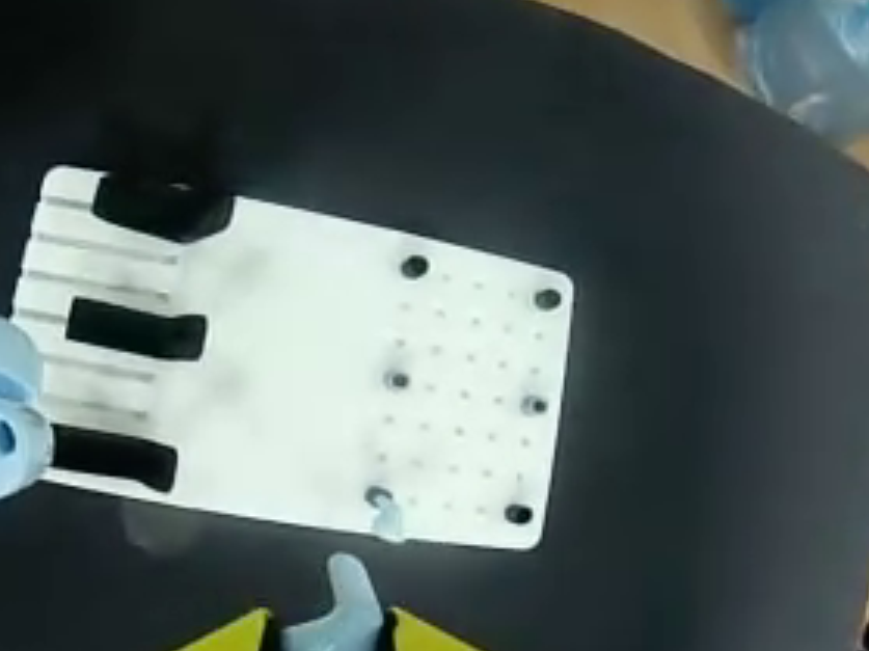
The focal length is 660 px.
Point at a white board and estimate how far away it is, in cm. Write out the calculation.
Position in the image: (347, 378)
Edge pixels: (260, 517), (314, 214)
Size in pixels = sqrt((314 - 260)**2 + (517 - 214)**2) = 308 px
Actual size ~ 15.6 cm
Distance = focal length * actual size / size in pixels = 660 * 15.6 / 308 = 33.4 cm
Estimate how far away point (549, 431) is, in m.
0.357
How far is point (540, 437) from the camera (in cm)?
35.6
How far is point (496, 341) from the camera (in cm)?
35.2
